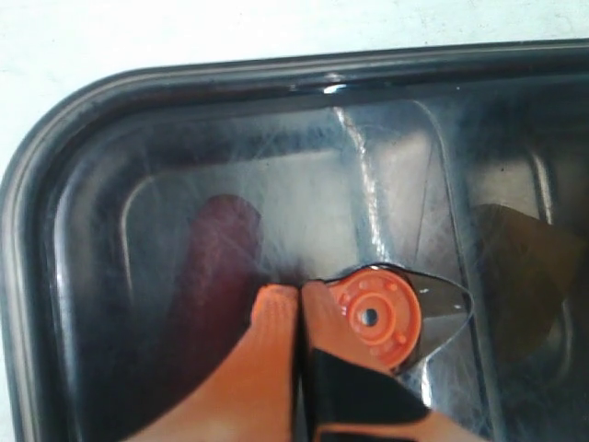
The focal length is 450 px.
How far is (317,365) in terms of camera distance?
0.080 m

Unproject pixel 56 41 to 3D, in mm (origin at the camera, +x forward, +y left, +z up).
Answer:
(149, 77, 51)

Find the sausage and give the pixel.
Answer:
(215, 266)

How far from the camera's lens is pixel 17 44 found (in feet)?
0.481

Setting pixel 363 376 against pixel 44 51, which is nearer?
pixel 363 376

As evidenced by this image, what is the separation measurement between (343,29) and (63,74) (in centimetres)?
9.7

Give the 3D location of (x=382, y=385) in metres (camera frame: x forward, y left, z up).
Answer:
(0.073, -0.014, -0.030)

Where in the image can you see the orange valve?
(373, 316)

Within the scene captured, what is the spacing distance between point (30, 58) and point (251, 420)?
138 mm

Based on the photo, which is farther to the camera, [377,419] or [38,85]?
[38,85]

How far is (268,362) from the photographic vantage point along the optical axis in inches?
3.15

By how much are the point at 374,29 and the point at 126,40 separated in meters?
0.087

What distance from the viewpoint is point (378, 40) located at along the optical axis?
0.550 feet

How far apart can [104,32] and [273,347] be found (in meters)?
0.121

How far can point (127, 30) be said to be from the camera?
15.2 centimetres

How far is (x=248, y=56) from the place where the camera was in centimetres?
15.9

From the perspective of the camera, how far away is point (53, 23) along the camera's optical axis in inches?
5.86

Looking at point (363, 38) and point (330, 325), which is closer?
point (330, 325)

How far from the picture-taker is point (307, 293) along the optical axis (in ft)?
0.359
